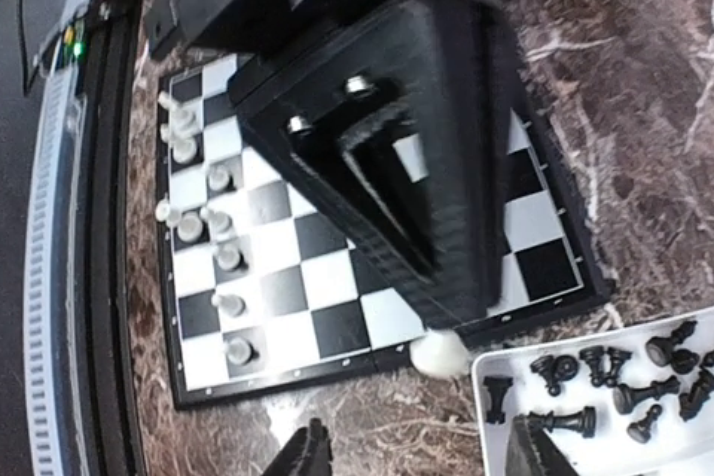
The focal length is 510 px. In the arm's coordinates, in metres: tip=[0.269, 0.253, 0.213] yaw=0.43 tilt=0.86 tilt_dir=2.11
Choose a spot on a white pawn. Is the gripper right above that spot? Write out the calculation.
White pawn: pixel (231, 305)
Where the gripper would land: (462, 417)
Offset right in the picture ≈ -0.143 m
Offset up in the picture ≈ 0.065 m
Picture right, in the arm's axes = (cos(yaw), sin(yaw)) = (cos(0.43), sin(0.43)) = (0.909, 0.417)
Picture up, in the arm's axes = (-sin(yaw), cos(yaw)) = (-0.417, 0.909)
Move = offset right × picture right + offset up × picture up = -0.143 × (0.909, 0.417) + 0.065 × (-0.417, 0.909) = (-0.157, -0.001) m
Target = tip + move = (0.269, 0.253) + (-0.157, -0.001) = (0.112, 0.252) m
Distance to move = √((-0.157)² + (-0.001)²) = 0.157 m
Lined up (within 0.02 m)? 0.157 ≥ 0.02, so no
